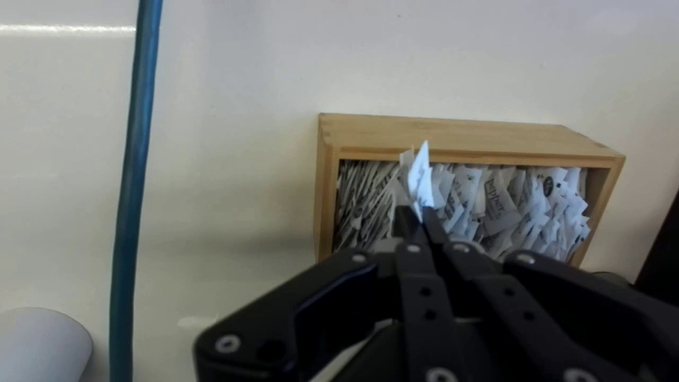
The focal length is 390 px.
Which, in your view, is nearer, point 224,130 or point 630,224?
point 224,130

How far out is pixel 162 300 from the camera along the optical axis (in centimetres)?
30.8

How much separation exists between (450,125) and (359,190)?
80mm

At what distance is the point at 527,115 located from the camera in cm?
27.9

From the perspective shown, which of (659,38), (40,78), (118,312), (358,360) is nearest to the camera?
(358,360)

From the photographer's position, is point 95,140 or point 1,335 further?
point 1,335

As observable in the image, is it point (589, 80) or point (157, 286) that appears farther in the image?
point (157, 286)

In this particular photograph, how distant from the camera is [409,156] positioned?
0.170 meters

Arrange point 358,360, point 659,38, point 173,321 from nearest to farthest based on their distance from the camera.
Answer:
point 358,360
point 659,38
point 173,321

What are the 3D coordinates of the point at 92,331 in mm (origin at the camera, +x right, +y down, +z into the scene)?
(-202, 112, 314)

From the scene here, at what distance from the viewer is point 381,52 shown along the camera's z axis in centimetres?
24.4

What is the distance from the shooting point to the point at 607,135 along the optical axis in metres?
0.295

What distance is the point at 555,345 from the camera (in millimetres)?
77

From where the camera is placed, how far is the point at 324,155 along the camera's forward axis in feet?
0.690

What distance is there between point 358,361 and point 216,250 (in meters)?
0.232

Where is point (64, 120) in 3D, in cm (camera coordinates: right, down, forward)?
(-17.1, -4.4, 23.9)

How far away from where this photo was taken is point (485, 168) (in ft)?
0.749

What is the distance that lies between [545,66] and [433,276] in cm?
22.1

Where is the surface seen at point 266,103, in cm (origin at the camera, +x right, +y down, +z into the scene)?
(-4.9, -5.7, 25.0)

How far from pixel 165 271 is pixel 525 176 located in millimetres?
263

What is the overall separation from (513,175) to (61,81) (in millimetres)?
275

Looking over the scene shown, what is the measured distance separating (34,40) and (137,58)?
0.371ft

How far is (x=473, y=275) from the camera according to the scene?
109 mm
